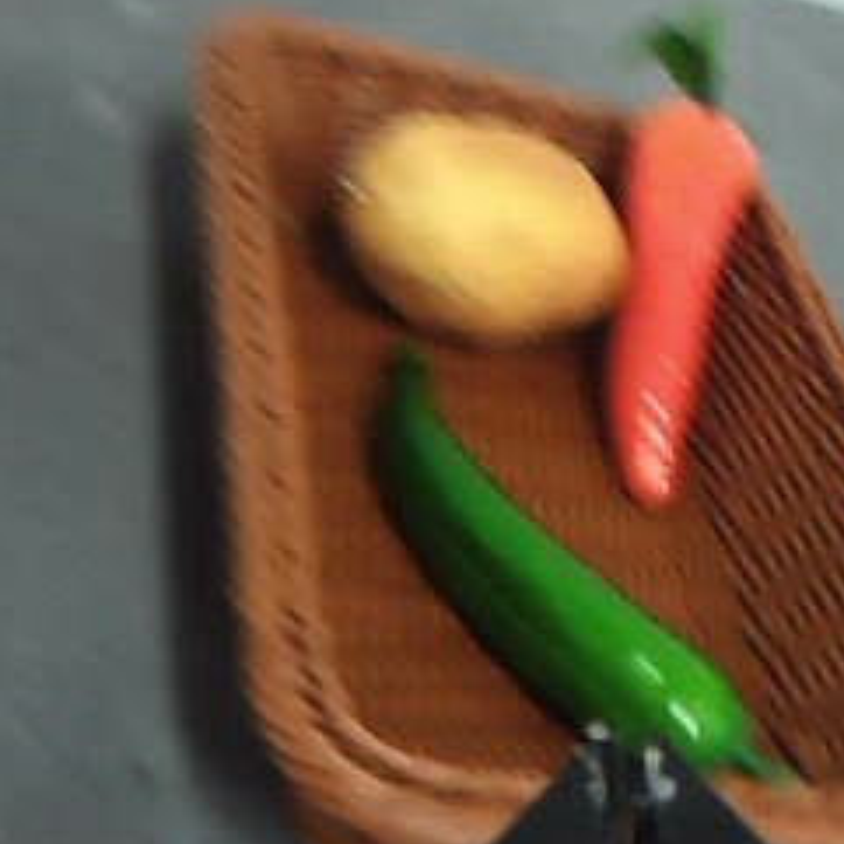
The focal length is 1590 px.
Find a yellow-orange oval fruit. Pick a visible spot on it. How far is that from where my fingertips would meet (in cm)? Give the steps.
Where the fingertips would meet: at (627, 789), depth: about 13.3 cm
Yellow-orange oval fruit: at (481, 225), depth: about 44.1 cm
Ahead = object depth - fingertip depth = 44.1 - 13.3 = 30.8 cm
Right of the fingertips: about -4.1 cm
Down from the fingertips: about -9.4 cm
Distance = sqrt(ahead^2 + right^2 + down^2) = sqrt(30.8^2 + (-4.1)^2 + (-9.4)^2) = 32.5 cm
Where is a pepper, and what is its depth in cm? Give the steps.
Location: (544, 593)
Opposite edges: (495, 657), (589, 567)
Apparent size = sqrt((589 - 495)^2 + (657 - 567)^2) = 130 px
Real size: about 3.2 cm
Depth = focal length * real size / apparent size = 1590 * 3.2 / 130 = 39.1 cm
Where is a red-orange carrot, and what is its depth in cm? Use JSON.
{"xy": [667, 288], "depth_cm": 47.5}
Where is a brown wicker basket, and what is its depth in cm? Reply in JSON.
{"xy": [292, 642], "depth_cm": 30.7}
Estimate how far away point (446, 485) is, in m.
0.399
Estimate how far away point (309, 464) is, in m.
0.416
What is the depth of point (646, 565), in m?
0.442
